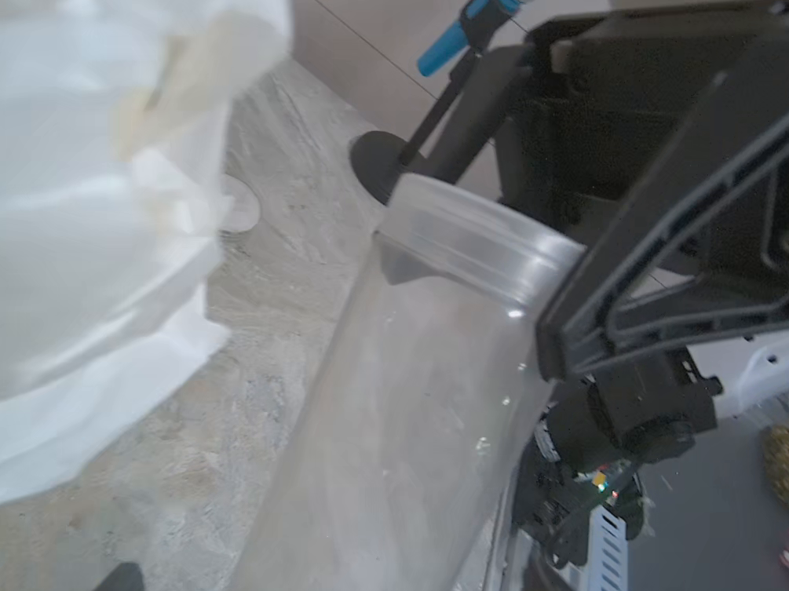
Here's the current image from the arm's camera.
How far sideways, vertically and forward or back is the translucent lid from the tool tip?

Right: 3.2cm / up: 4.1cm / forward: 4.9cm.

